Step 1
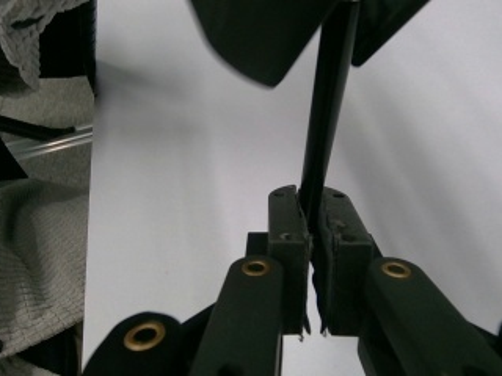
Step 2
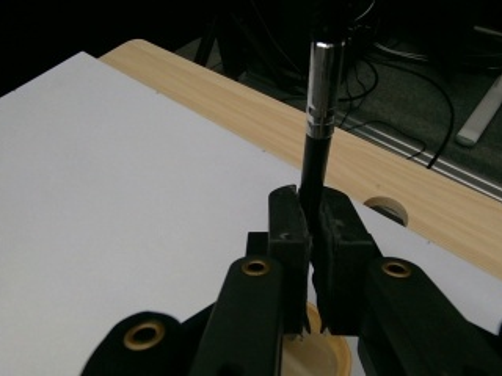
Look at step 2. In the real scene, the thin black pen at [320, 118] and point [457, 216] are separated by 12.6 inches, point to point.
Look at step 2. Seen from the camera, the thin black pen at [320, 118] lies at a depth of 3.1 inches.
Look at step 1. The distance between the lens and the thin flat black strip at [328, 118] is 3.0 inches.
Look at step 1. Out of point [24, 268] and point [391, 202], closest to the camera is point [391, 202].
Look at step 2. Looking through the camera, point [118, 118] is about 18.5 inches away.
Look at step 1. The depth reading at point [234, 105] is 9.6 inches.
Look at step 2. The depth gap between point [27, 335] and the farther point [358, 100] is 43.7 inches.
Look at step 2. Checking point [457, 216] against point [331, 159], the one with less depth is point [457, 216].
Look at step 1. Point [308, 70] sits 9.8 inches from the camera.
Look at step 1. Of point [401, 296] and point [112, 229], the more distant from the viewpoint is point [112, 229].
